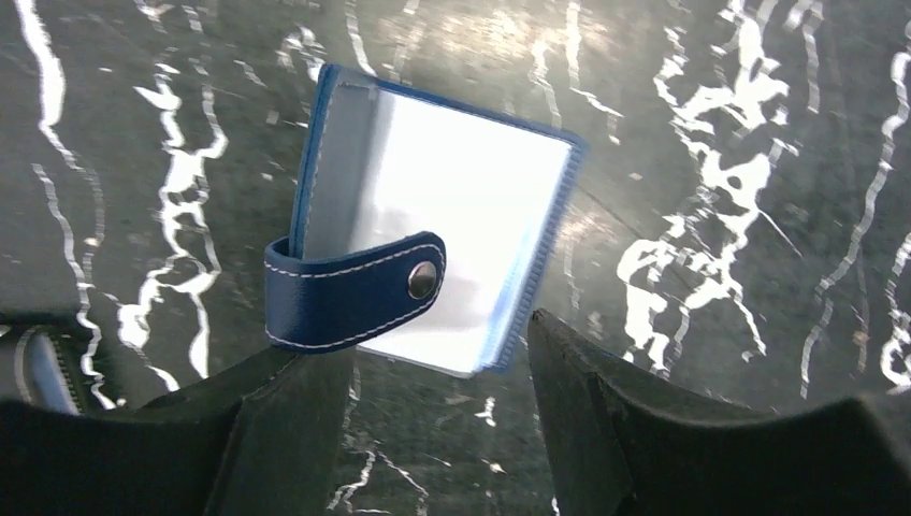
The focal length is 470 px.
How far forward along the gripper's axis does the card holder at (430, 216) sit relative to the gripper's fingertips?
approximately 0.049 m

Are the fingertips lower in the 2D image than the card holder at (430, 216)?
yes

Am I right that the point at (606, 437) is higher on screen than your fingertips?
no

